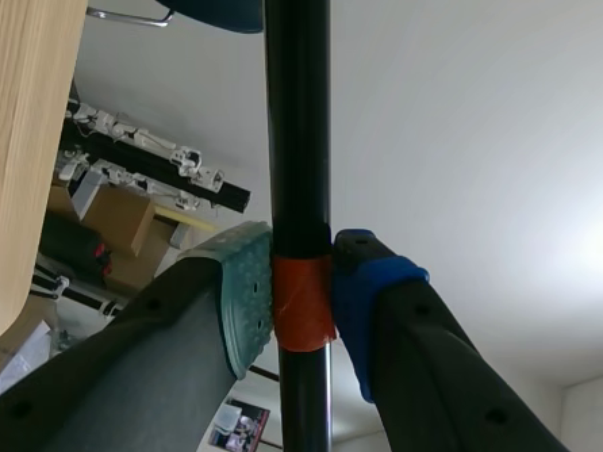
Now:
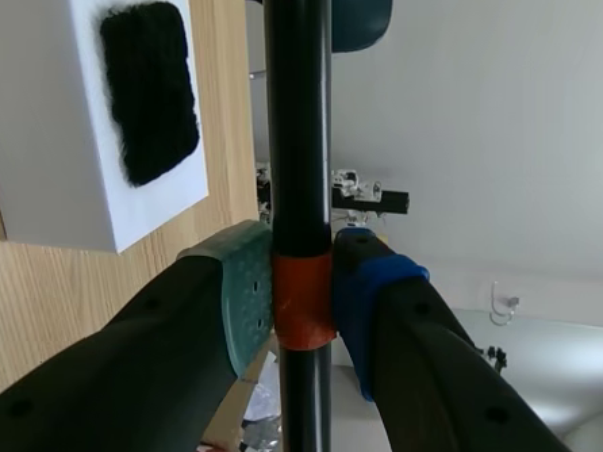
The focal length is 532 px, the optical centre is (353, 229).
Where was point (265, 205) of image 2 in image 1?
[85, 156]
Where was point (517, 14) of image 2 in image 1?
[411, 55]
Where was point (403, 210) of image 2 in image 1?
[239, 208]
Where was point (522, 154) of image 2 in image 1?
[373, 189]
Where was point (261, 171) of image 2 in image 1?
[92, 120]
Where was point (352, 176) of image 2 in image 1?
[194, 157]
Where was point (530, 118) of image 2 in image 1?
[391, 158]
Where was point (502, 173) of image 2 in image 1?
[349, 200]
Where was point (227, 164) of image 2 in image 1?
[13, 132]
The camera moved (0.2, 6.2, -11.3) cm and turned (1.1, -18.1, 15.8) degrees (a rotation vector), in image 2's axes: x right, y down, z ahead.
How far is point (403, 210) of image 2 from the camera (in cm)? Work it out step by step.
In image 1: (239, 208)
Lens distortion: small
Without the rotation = (239, 208) rotated by (-1.1, 18.1, -15.8) degrees = (407, 227)
Parallax in y = 227 - 210 = 17 px
Pixels from centre = 227 - 229 = -2 px
Depth = (focal length · move down - pixels from centre · move ahead) / parallax = (532 · 6.2 - (-2) · (-11.3)) / 17 = (3298.4 - 22.6) / 17 = 3275.8 / 17 = 192.7 cm
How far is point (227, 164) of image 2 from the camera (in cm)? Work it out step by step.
In image 1: (13, 132)
Lens distortion: small
Without the rotation = (13, 132) rotated by (-1.1, 18.1, -15.8) degrees = (205, 217)
Parallax in y = 217 - 164 = 53 px
Pixels from centre = 217 - 229 = -12 px
Depth = (focal length · move down - pixels from centre · move ahead) / parallax = (532 · 6.2 - (-12) · (-11.3)) / 53 = (3298.4 - 135.6) / 53 = 3162.8 / 53 = 59.7 cm
